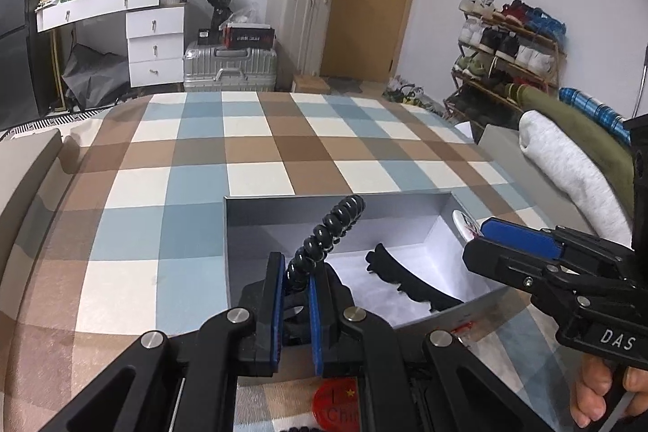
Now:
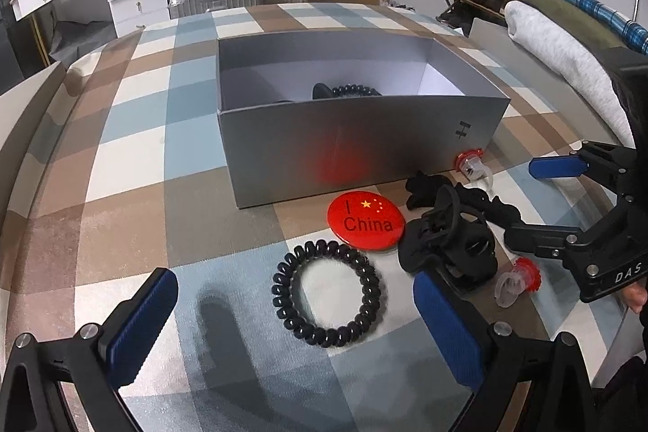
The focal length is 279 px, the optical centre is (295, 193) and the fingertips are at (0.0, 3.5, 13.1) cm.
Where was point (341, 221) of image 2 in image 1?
[324, 411]
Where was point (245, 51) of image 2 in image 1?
[253, 209]
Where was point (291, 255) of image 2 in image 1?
out of view
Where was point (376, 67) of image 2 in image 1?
[387, 222]
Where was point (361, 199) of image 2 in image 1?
[346, 387]
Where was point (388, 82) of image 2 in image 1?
[395, 234]
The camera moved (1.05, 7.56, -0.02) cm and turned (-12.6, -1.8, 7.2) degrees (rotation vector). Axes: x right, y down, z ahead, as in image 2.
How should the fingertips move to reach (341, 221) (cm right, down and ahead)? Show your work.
Match in image 1: (324, 411)
Lens distortion: too large to triangulate
Depth by eye: about 14.6 cm
Right of the camera = (x - centre x) * depth / focal length = (341 - 295) * 14.6 / 279 = 2.4 cm
Down from the camera = (y - centre y) * depth / focal length = (221 - 193) * 14.6 / 279 = 1.5 cm
Offset = (right, down, depth) - fingertips = (2.4, 1.5, 14.6) - (0.0, 3.5, 13.1) = (2.4, -2.0, 1.5) cm
Would the fingertips close on that exact spot? no
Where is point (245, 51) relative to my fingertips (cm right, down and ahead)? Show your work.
Match in image 1: (253, 209)
Lens distortion: too large to triangulate
Depth by eye: about 17.1 cm
Right of the camera: about -3.4 cm
Down from the camera: about -9.6 cm
Offset = (right, down, depth) - fingertips = (-3.4, -9.6, 17.1) - (0.0, 3.5, 13.1) = (-3.4, -13.1, 4.0) cm
Would the fingertips close on that exact spot? no
